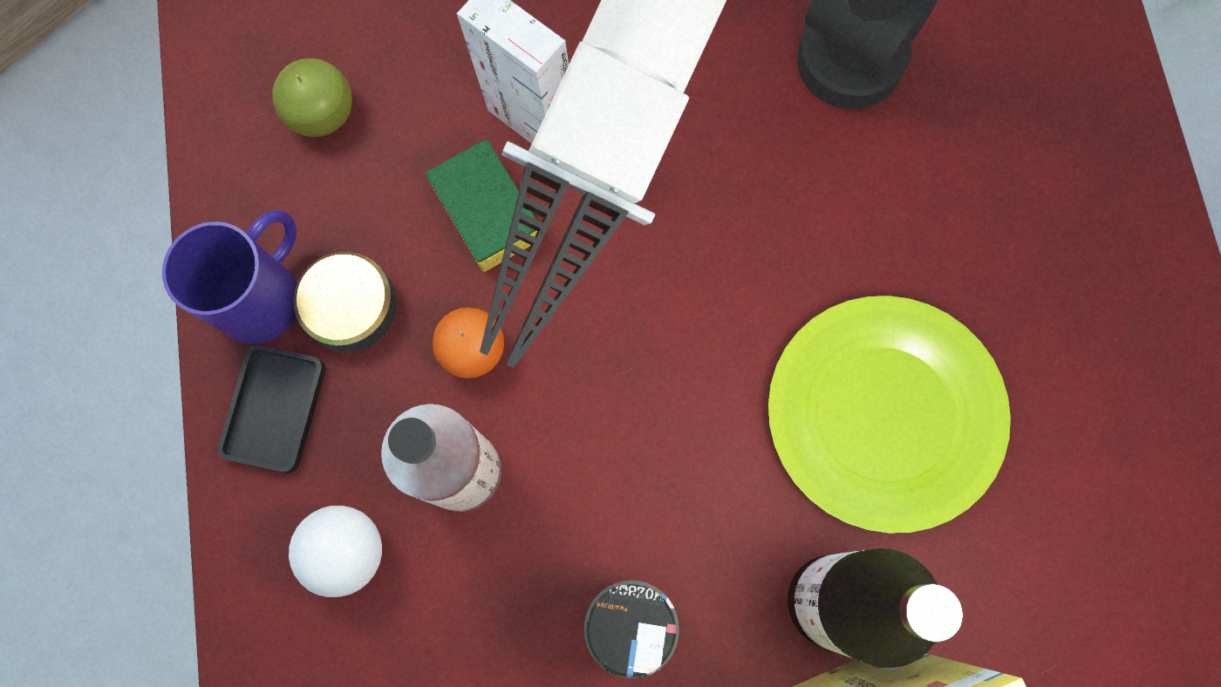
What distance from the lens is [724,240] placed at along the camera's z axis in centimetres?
92.4

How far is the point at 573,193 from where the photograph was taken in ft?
3.08

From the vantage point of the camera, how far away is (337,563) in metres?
0.80

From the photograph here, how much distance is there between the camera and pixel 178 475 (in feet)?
6.07

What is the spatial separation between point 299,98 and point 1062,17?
27.97 inches

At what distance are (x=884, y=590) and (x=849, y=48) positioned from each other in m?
0.48

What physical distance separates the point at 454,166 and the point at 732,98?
266 mm

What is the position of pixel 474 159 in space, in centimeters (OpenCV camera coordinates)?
(-12.2, -16.5, 91.2)

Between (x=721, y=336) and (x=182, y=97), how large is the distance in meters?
0.56

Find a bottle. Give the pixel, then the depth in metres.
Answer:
(872,606), 0.626 metres

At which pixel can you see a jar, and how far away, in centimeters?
(631, 629), 71.5 centimeters

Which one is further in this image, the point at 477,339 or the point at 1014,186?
the point at 1014,186

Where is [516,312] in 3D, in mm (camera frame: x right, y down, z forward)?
(-84, -28, 915)

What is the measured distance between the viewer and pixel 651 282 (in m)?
0.92

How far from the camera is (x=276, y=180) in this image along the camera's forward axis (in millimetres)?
950

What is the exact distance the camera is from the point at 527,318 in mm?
556

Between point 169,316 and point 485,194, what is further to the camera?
point 169,316

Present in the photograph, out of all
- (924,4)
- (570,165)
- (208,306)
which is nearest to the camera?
(570,165)

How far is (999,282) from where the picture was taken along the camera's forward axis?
0.91 meters
